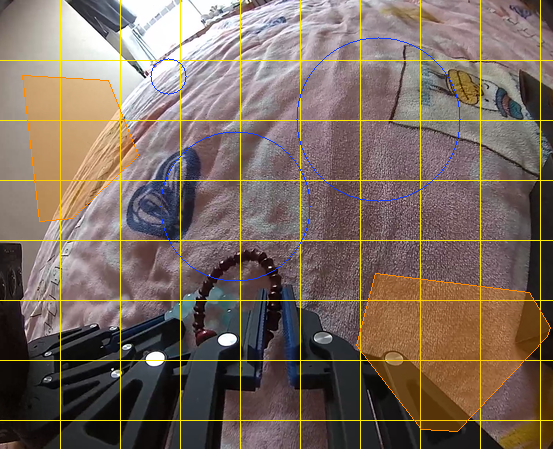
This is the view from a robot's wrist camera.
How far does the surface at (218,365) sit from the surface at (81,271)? 33.6 centimetres.
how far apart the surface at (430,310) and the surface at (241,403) 11.4 centimetres.
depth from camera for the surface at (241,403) 10.4 centimetres.
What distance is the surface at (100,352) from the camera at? 11.5 centimetres.
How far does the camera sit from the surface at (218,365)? 6.0 centimetres.
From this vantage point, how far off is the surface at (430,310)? 8.5 centimetres.
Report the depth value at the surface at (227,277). 14.8 centimetres.
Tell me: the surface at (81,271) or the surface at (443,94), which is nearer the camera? The surface at (443,94).
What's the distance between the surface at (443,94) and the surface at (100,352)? 33.9 centimetres.
